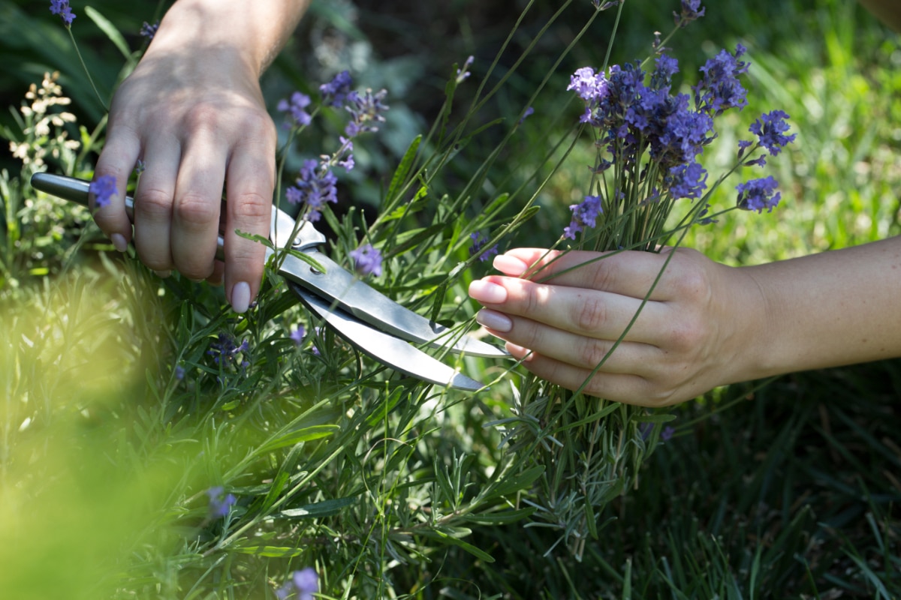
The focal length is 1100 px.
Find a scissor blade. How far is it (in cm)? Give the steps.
Location: (378, 307)
Opposite edges: (283, 262), (508, 355)
Size in the image = √((508 − 283)² + (355 − 262)²) = 243 px
Physical size ≈ 13.4 cm
Distance from the camera = focal length × physical size ÷ size in the image = 1100 × 13.4 ÷ 243 = 60.7 cm
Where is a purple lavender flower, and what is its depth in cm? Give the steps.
Location: (721, 82)
Opposite edges: (709, 112), (739, 44)
Size in the image = √((739 − 709)² + (112 − 44)²) = 74 px
Physical size ≈ 3.8 cm
Distance from the camera = focal length × physical size ÷ size in the image = 1100 × 3.8 ÷ 74 = 56.5 cm
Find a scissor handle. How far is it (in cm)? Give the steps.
Location: (275, 226)
Opposite edges: (31, 181), (323, 240)
Size in the image = √((323 − 31)² + (240 − 181)²) = 298 px
Physical size ≈ 16.0 cm
Distance from the camera = focal length × physical size ÷ size in the image = 1100 × 16.0 ÷ 298 = 59.1 cm
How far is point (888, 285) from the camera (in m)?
0.663
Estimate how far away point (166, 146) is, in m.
0.578
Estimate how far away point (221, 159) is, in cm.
57.5
